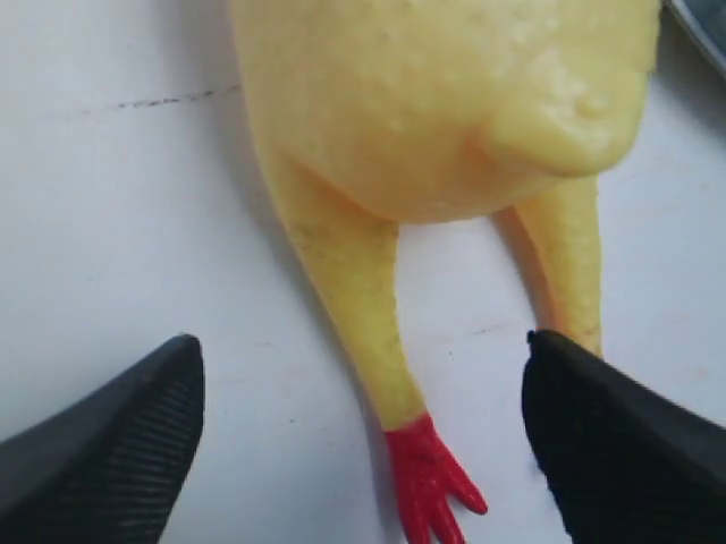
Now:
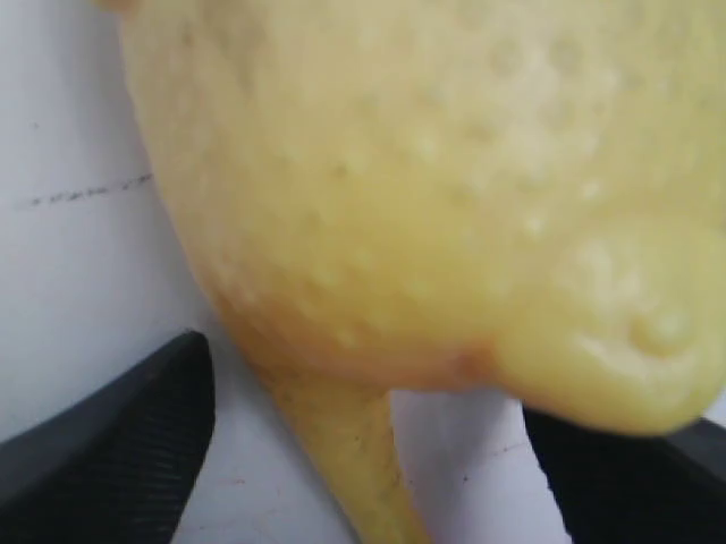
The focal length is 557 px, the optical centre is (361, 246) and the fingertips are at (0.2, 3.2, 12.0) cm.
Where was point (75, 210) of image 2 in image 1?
[156, 114]
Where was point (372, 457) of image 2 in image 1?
[380, 312]
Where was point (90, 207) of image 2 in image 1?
[169, 113]
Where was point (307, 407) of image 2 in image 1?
[334, 263]
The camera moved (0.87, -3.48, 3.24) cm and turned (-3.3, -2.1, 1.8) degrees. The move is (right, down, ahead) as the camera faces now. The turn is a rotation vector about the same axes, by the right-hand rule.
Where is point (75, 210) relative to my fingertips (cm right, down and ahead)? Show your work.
Same point in image 1: (156, 114)
Lens distortion: small
Without the rotation = (156, 114) rotated by (3.3, 2.1, -1.8) degrees = (171, 88)
Parallax in y = 88 − 210 = -122 px
Pixels from centre = 88 − 246 = -158 px
Depth = (focal length × move down − pixels from centre × move ahead) / parallax = (557 × (-3.48) − (-158) × 3.24) / (-122) = (-1938.36 − (-511.92)) / (-122) = -1426.44 / (-122) = 11.7 cm
Right of the camera = (x − centre x) × depth / focal length = (75 − 361) × 11.7 / 557 = -6.0 cm
Down from the camera = (y − centre y) × depth / focal length = (210 − 246) × 11.7 / 557 = -0.8 cm
From the fingertips = (right, down, depth) − fingertips = (-6.0, -0.8, 11.7) − (0.2, 3.2, 12.0) = (-6.2, -4.0, -0.3) cm
Would the fingertips close on that exact spot? no
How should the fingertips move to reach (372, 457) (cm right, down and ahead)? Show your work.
Same point in image 1: (380, 312)
Lens distortion: small
Without the rotation = (380, 312) rotated by (3.3, 2.1, -1.8) degrees = (402, 279)
Parallax in y = 279 − 457 = -178 px
Pixels from centre = 279 − 246 = 33 px
Depth = (focal length × move down − pixels from centre × move ahead) / parallax = (557 × (-3.48) − 33 × 3.24) / (-178) = (-1938.36 − 106.92) / (-178) = -2045.28 / (-178) = 11.5 cm
Right of the camera = (x − centre x) × depth / focal length = (372 − 361) × 11.5 / 557 = 0.2 cm
Down from the camera = (y − centre y) × depth / focal length = (457 − 246) × 11.5 / 557 = 4.4 cm
From the fingertips = (right, down, depth) − fingertips = (0.2, 4.4, 11.5) − (0.2, 3.2, 12.0) = (0.0, 1.2, -0.5) cm
Would the fingertips close on that exact spot? yes
